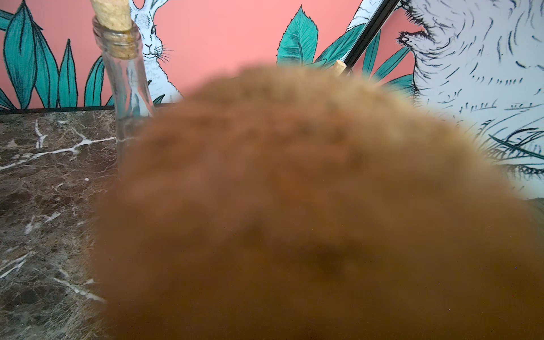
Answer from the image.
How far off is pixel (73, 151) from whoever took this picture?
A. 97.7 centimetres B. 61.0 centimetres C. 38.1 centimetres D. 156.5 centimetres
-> C. 38.1 centimetres
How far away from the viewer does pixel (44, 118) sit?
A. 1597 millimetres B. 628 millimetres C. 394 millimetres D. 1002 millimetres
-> C. 394 millimetres
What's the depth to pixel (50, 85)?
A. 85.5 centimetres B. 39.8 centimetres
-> B. 39.8 centimetres
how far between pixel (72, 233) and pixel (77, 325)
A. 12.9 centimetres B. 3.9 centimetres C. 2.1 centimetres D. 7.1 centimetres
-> A. 12.9 centimetres
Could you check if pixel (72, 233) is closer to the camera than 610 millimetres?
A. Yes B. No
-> A. Yes
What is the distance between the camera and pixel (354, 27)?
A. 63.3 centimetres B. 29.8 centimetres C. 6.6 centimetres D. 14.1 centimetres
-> A. 63.3 centimetres
